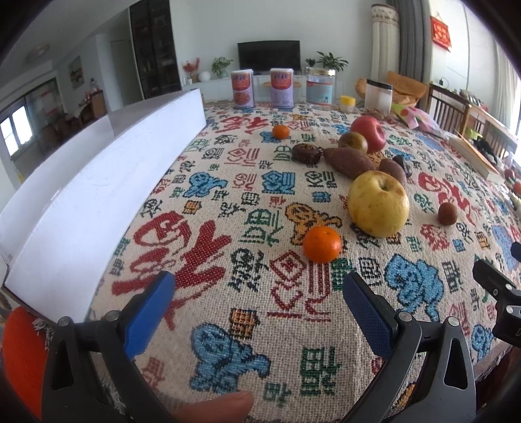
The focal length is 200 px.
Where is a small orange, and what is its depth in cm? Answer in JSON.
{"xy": [322, 244], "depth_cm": 15.4}
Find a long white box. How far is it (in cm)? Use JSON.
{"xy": [98, 182], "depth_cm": 15.6}
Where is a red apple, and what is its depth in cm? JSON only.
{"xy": [369, 133], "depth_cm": 26.5}
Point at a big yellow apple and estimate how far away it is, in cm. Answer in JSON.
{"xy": [378, 203], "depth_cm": 15.3}
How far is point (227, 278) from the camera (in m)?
0.163
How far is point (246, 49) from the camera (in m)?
2.095
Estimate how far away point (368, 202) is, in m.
0.160
